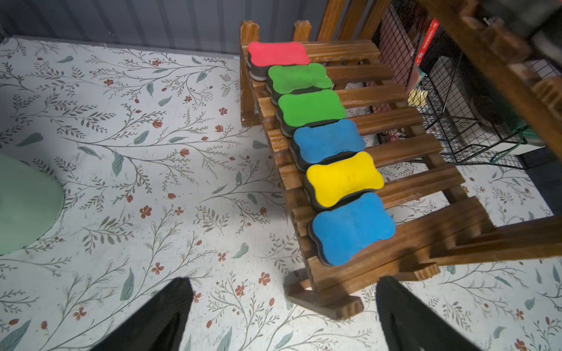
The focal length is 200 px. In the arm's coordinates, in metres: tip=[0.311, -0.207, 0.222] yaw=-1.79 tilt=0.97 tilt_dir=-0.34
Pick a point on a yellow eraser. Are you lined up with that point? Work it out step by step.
Yellow eraser: at (338, 179)
Where the gripper would land if lowered vertically: (254, 286)
Gap right in the image: about 0.058 m
Gap up in the image: about 0.077 m
Image right, in the arm's axes = (cos(yaw), sin(yaw)) = (cos(-1.79), sin(-1.79)) = (-0.217, -0.976)
Image up, in the arm's axes = (-sin(yaw), cos(yaw)) = (0.976, -0.217)
Move = gap right * image right + gap up * image up = 0.058 * (-0.217, -0.976) + 0.077 * (0.976, -0.217) = (0.063, -0.073) m
New position = tip + move = (0.311, -0.207) + (0.063, -0.073) = (0.374, -0.280) m
Length of the move = sqrt(0.063^2 + (-0.073)^2) = 0.096 m
Lined up (within 0.02 m)? 0.096 >= 0.02, so no
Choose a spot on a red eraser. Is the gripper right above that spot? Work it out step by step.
Red eraser: at (270, 54)
Where the gripper would land if lowered vertically: (254, 286)
Gap right in the image: about -0.006 m (measured parallel to the ground, though from here the point appears right of the landing spot)
Gap up in the image: about 0.220 m
Image right, in the arm's axes = (cos(yaw), sin(yaw)) = (cos(-1.79), sin(-1.79)) = (-0.217, -0.976)
Image up, in the arm's axes = (-sin(yaw), cos(yaw)) = (0.976, -0.217)
Move = gap right * image right + gap up * image up = -0.006 * (-0.217, -0.976) + 0.220 * (0.976, -0.217) = (0.216, -0.042) m
New position = tip + move = (0.311, -0.207) + (0.216, -0.042) = (0.527, -0.249) m
Length of the move = sqrt(0.216^2 + (-0.042)^2) = 0.220 m
Lined up (within 0.02 m)? 0.220 >= 0.02, so no
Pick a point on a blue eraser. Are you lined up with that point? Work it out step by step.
Blue eraser: at (346, 228)
Where the gripper would land if lowered vertically: (254, 286)
Gap right in the image: about 0.058 m
Gap up in the image: about 0.038 m
Image right, in the arm's axes = (cos(yaw), sin(yaw)) = (cos(-1.79), sin(-1.79)) = (-0.217, -0.976)
Image up, in the arm's axes = (-sin(yaw), cos(yaw)) = (0.976, -0.217)
Move = gap right * image right + gap up * image up = 0.058 * (-0.217, -0.976) + 0.038 * (0.976, -0.217) = (0.025, -0.065) m
New position = tip + move = (0.311, -0.207) + (0.025, -0.065) = (0.336, -0.272) m
Length of the move = sqrt(0.025^2 + (-0.065)^2) = 0.070 m
Lined up (within 0.02 m)? 0.070 >= 0.02, so no
